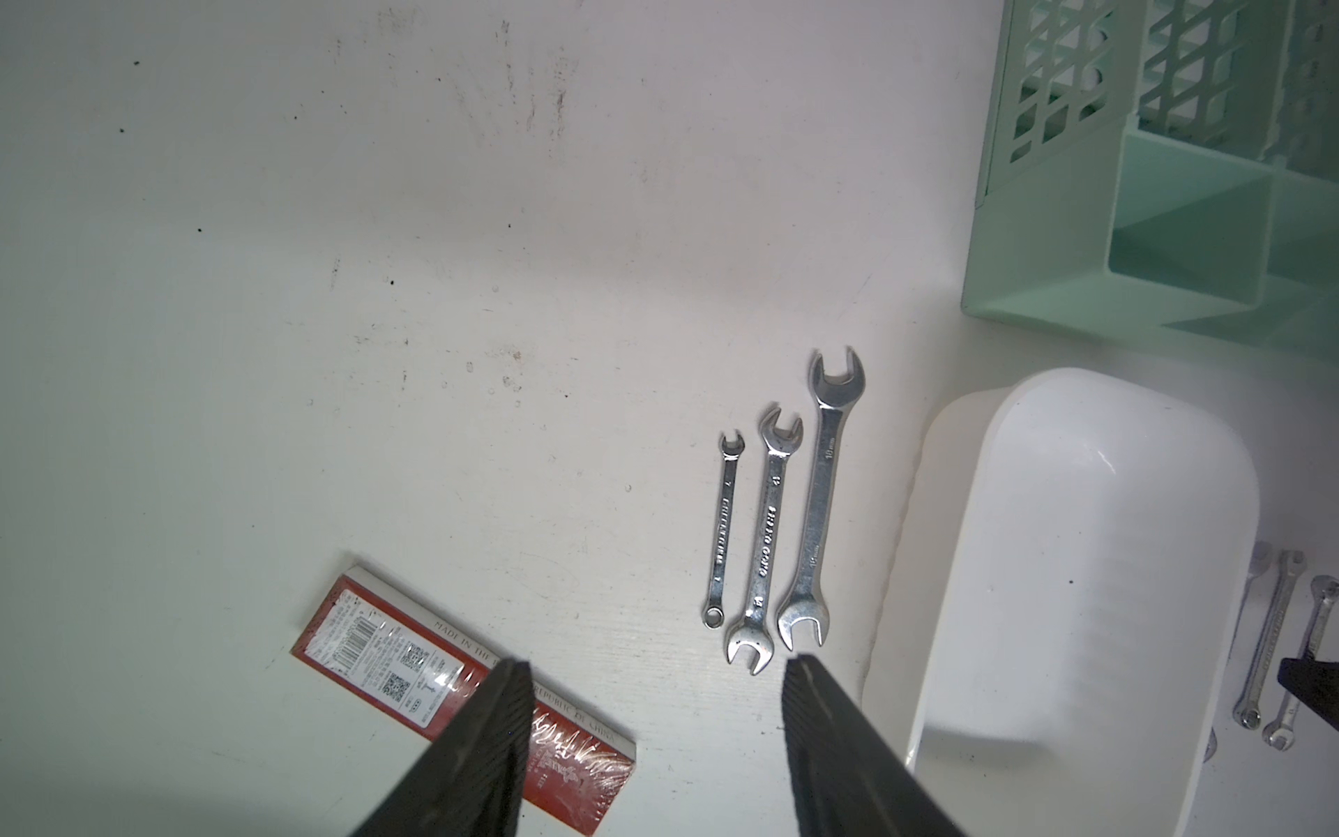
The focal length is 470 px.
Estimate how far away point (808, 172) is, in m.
0.291
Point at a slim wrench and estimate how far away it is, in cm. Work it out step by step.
Location: (713, 617)
Endpoints: (713, 628), (732, 442)
Apparent size = √((732 - 713)² + (628 - 442)²) = 187 px
True size ≈ 10.8 cm
Depth = focal length · true size / apparent size = 470 · 10.8 / 187 = 27.1 cm
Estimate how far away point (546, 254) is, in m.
0.276
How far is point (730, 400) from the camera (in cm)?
28.7
